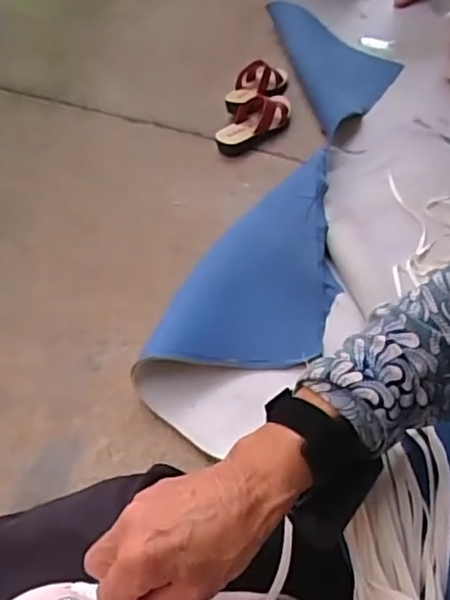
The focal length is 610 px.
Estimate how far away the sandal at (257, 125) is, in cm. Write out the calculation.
Edge pixels: (216, 143), (289, 101)
Physical size ≈ 19.0 cm
Size in the image = √((289 - 216)² + (143 - 101)²) = 84 px
Distance = focal length × physical size / size in the image = 610 × 19.0 / 84 = 138.0 cm
